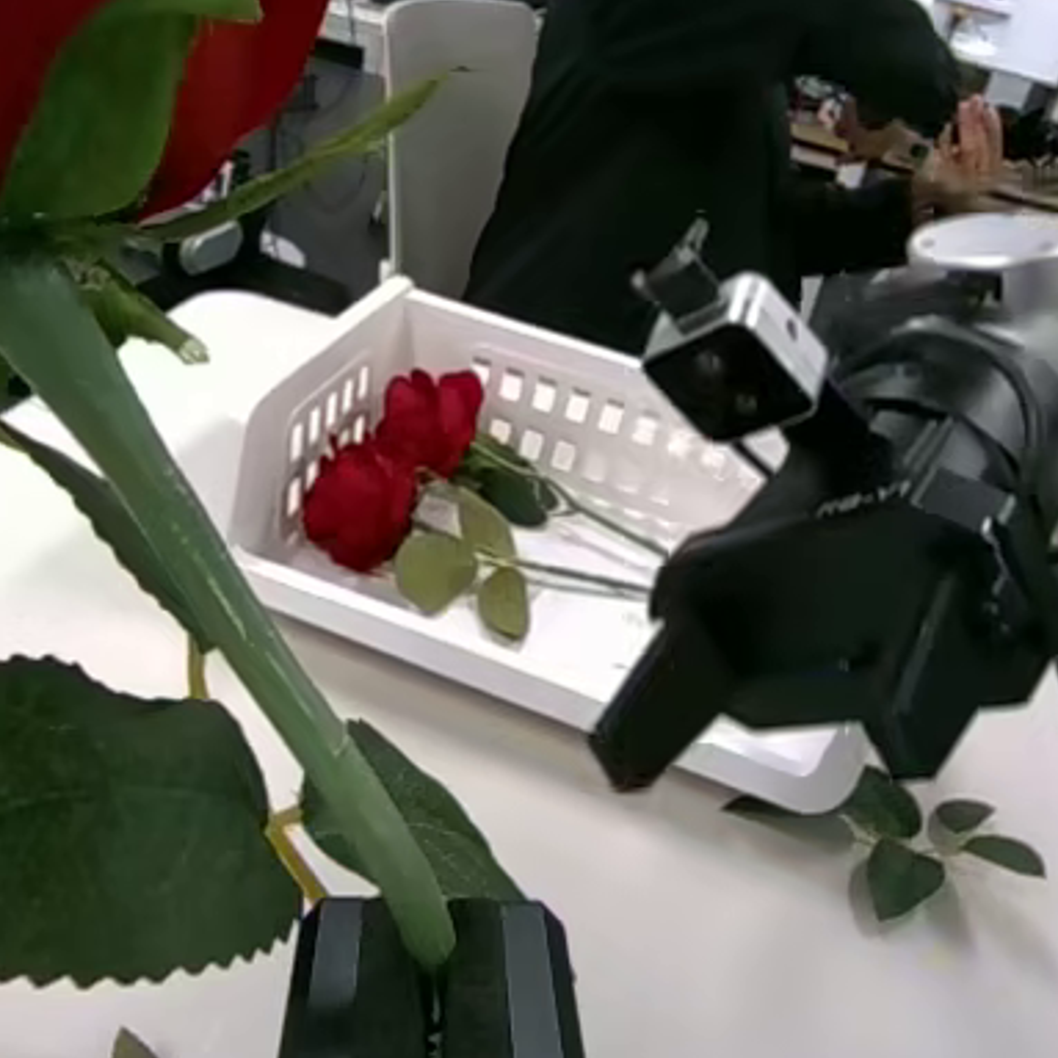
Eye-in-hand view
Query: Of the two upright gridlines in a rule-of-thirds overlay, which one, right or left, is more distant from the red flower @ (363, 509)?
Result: right
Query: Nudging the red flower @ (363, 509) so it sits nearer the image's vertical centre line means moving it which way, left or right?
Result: right
